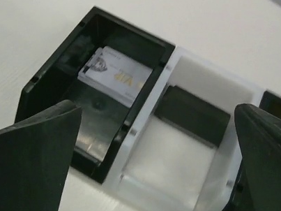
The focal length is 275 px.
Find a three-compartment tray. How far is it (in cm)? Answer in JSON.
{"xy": [149, 92], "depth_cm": 31.2}
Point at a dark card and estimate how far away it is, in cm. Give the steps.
Position in the image: (191, 114)
Edges: (184, 131), (201, 99)
Size in the image = sqrt((201 - 184)^2 + (131 - 99)^2) = 36 px
True size: about 5.2 cm
Distance from the camera = focal length * true size / size in the image = 275 * 5.2 / 36 = 39.7 cm
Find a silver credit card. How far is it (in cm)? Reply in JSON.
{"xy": [116, 75], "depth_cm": 38.5}
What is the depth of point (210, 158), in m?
0.363
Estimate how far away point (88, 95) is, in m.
0.374
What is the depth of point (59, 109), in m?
0.125
